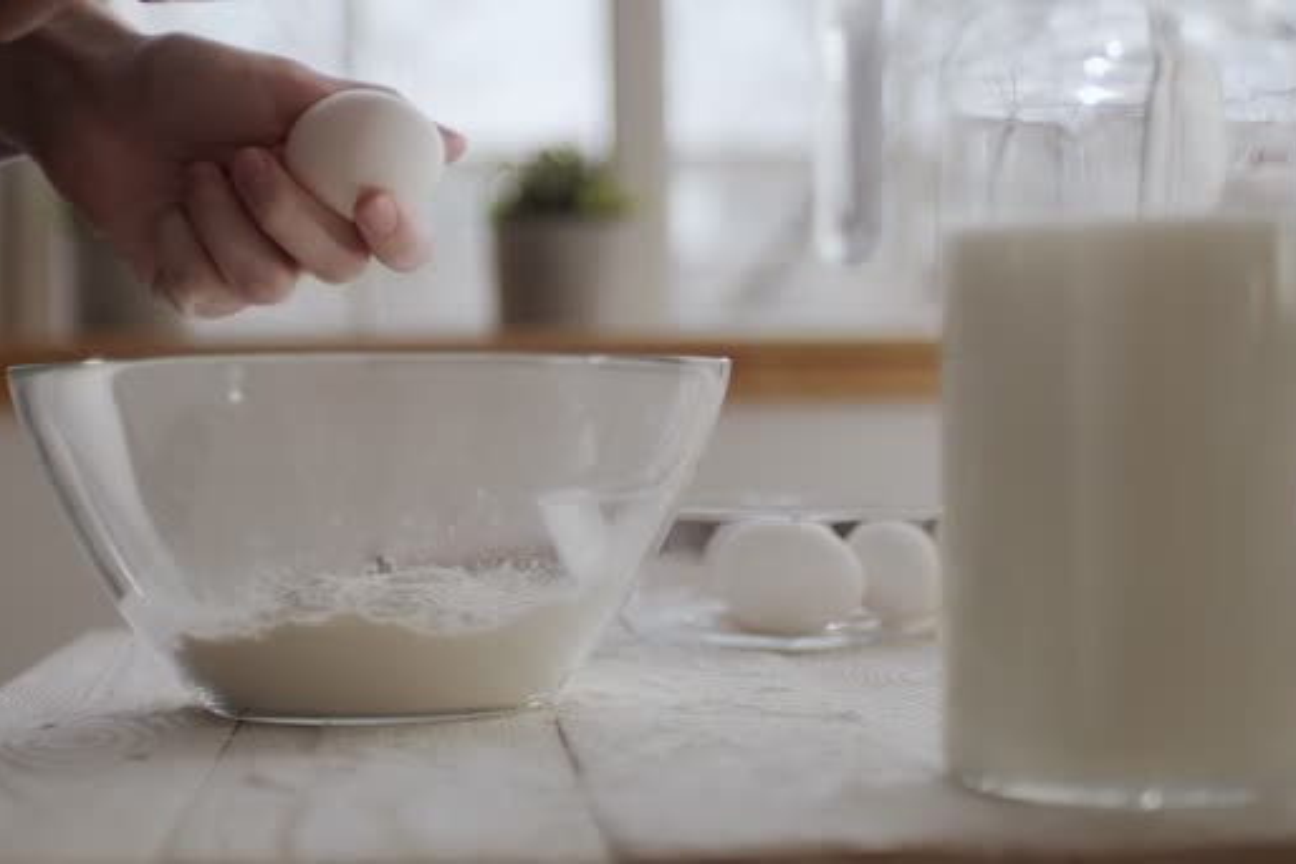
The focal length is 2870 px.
Q1. Work out how long the glass bowl rim is.
A1. 231mm, roughly.

Q2. How far from the camera would you say the clear glass bowl is?
A2. It's roughly 908mm from the lens.

Q3. How much distance separates the camera from the glass bowl rim?
A3. Approximately 901mm.

